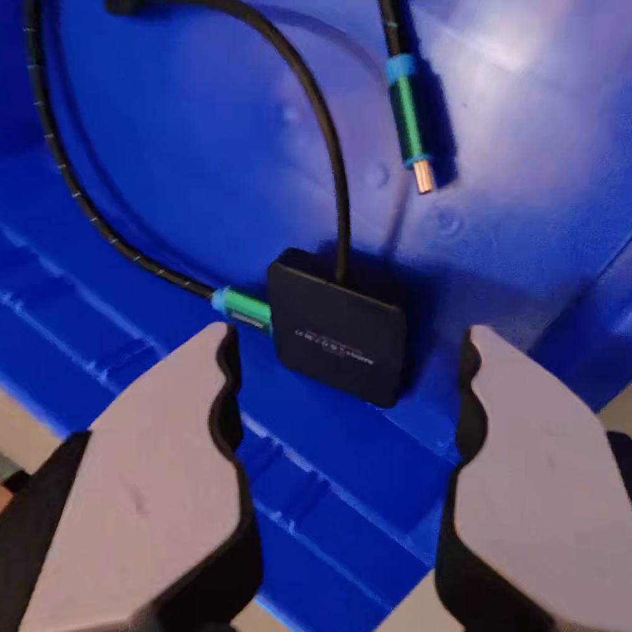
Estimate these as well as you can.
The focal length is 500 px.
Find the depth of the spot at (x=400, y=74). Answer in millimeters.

165 mm

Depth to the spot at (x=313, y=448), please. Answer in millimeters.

204 mm

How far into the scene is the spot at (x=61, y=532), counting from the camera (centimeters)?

7.1 cm

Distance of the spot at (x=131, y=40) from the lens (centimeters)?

23.4 cm

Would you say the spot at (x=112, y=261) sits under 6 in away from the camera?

nope

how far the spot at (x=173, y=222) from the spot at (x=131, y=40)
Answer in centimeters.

7.5 cm

